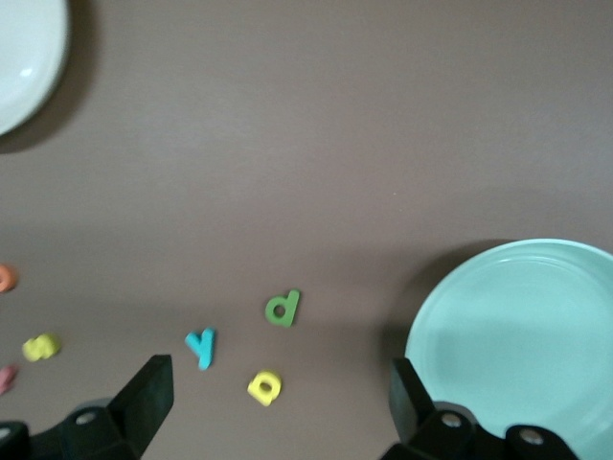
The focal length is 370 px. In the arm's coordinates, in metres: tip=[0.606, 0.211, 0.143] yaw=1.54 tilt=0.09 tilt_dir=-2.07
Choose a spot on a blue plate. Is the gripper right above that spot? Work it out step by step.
Blue plate: pixel (510, 342)
Where the gripper would land: (308, 289)
Error right in the image ≈ 0.165 m
Error up in the image ≈ -0.044 m
Image right, in the arm's axes = (cos(yaw), sin(yaw)) = (cos(1.54), sin(1.54)) = (0.031, 1.000)
Image up, in the arm's axes = (-sin(yaw), cos(yaw)) = (-1.000, 0.031)
Move = error right * image right + error up * image up = 0.165 * (0.031, 1.000) + (-0.044) * (-1.000, 0.031) = (0.049, 0.164) m
Target = tip + move = (0.606, 0.211) + (0.049, 0.164) = (0.655, 0.375) m
Length of the move = sqrt(0.049^2 + 0.164^2) = 0.171 m
Lined up (within 0.02 m)? 0.171 >= 0.02, so no
